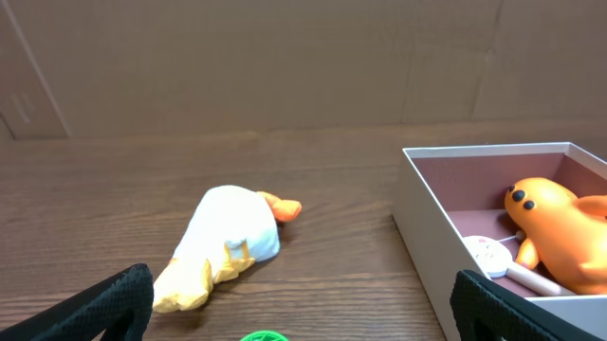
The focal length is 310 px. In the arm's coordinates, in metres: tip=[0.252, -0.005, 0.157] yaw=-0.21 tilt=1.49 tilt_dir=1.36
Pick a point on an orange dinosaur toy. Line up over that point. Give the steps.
Orange dinosaur toy: at (561, 221)
Where the gripper would land: below the image
Offset right in the image ≈ 0.236 m
Offset up in the image ≈ 0.155 m
Image right, in the arm's axes = (cos(yaw), sin(yaw)) = (cos(-0.21), sin(-0.21)) = (0.978, -0.208)
Image up, in the arm's axes = (-sin(yaw), cos(yaw)) = (0.208, 0.978)
Move = offset right · image right + offset up · image up = 0.236 · (0.978, -0.208) + 0.155 · (0.208, 0.978) = (0.263, 0.103) m
Goal = tip + move = (0.252, -0.005) + (0.263, 0.103) = (0.515, 0.098) m
Distance to move = √(0.263² + 0.103²) = 0.282 m
Lined up before moving (within 0.02 m)? 0.282 ≥ 0.02, so no
